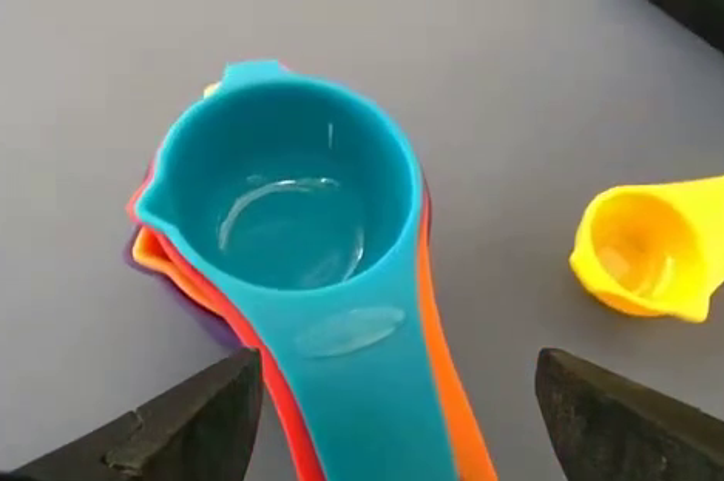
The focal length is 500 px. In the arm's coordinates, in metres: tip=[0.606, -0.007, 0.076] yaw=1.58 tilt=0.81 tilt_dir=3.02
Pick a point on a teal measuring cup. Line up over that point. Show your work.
Teal measuring cup: at (281, 199)
Where the gripper would land: (402, 369)
Error right in the picture ~ -0.029 m
Error up in the picture ~ 0.056 m
Picture right, in the arm's axes = (cos(yaw), sin(yaw)) = (cos(1.58), sin(1.58)) = (-0.009, 1.000)
Picture up, in the arm's axes = (-sin(yaw), cos(yaw)) = (-1.000, -0.009)
Move = error right * picture right + error up * picture up = -0.029 * (-0.009, 1.000) + 0.056 * (-1.000, -0.009) = (-0.056, -0.030) m
Goal = tip + move = (0.606, -0.007) + (-0.056, -0.030) = (0.550, -0.037) m
Distance to move = sqrt((-0.056)**2 + (-0.030)**2) = 0.064 m
Already lined up (within 0.02 m)? 0.064 >= 0.02, so no
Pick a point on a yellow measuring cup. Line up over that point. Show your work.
Yellow measuring cup: at (669, 236)
Where the gripper would land: (402, 369)
Error right in the picture ~ 0.113 m
Error up in the picture ~ 0.064 m
Picture right, in the arm's axes = (cos(yaw), sin(yaw)) = (cos(1.58), sin(1.58)) = (-0.009, 1.000)
Picture up, in the arm's axes = (-sin(yaw), cos(yaw)) = (-1.000, -0.009)
Move = error right * picture right + error up * picture up = 0.113 * (-0.009, 1.000) + 0.064 * (-1.000, -0.009) = (-0.065, 0.112) m
Goal = tip + move = (0.606, -0.007) + (-0.065, 0.112) = (0.541, 0.105) m
Distance to move = sqrt((-0.065)**2 + 0.112**2) = 0.129 m
Already lined up (within 0.02 m)? 0.129 >= 0.02, so no
